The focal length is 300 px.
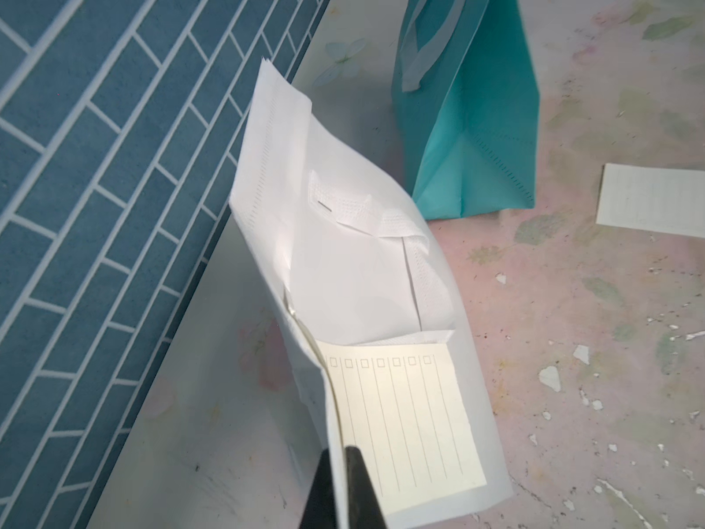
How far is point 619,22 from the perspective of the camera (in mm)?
411

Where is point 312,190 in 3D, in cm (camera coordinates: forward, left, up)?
(16.7, 2.3, 3.8)

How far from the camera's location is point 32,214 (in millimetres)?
271

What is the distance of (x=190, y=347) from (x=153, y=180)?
0.21m

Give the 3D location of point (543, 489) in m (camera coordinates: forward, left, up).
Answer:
(0.248, -0.163, -0.180)

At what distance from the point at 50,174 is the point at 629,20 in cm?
68.2

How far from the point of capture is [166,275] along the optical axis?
0.40 metres

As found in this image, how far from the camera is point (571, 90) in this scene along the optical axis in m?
0.39

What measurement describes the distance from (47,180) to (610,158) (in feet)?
1.90

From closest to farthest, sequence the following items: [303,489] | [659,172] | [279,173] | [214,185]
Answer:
[279,173]
[303,489]
[659,172]
[214,185]

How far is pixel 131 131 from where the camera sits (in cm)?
33.9

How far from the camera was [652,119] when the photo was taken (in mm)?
350

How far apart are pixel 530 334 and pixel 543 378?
3.9 centimetres

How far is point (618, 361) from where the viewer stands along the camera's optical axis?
270 millimetres

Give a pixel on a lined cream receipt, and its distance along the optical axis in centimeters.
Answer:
[403,426], 15.3 centimeters

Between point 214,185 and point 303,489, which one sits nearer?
point 303,489

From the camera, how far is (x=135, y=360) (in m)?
0.38

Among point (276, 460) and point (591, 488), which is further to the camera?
point (276, 460)
